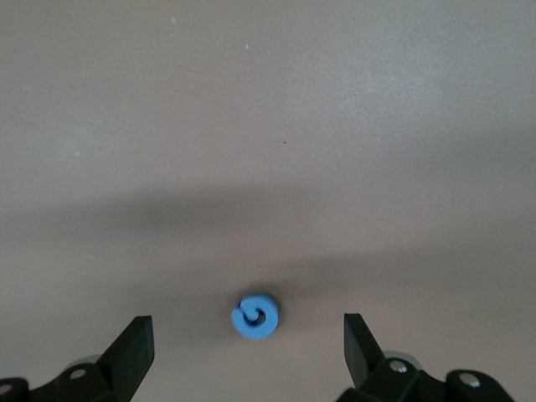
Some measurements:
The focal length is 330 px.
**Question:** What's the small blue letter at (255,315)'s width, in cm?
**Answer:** 3.4cm

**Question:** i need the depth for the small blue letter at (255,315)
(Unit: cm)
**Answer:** 22.6cm

